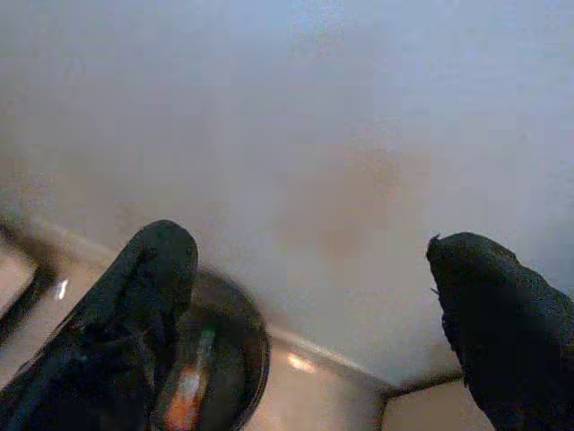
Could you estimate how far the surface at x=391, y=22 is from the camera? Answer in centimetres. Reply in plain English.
The camera is separated from the surface at x=391, y=22 by 17.9 centimetres.
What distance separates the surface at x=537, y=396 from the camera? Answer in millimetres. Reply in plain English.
Relative to the camera, the surface at x=537, y=396 sits at a depth of 62 millimetres.
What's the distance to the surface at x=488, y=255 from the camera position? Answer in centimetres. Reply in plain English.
The camera sees the surface at x=488, y=255 at a depth of 8.3 centimetres.
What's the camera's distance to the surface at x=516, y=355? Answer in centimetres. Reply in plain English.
Along the camera's viewing axis, the surface at x=516, y=355 is 6.7 centimetres out.
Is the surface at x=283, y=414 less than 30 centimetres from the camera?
No
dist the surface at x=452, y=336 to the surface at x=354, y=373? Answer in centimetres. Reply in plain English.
The direct distance between the surface at x=452, y=336 and the surface at x=354, y=373 works out to 67.4 centimetres.
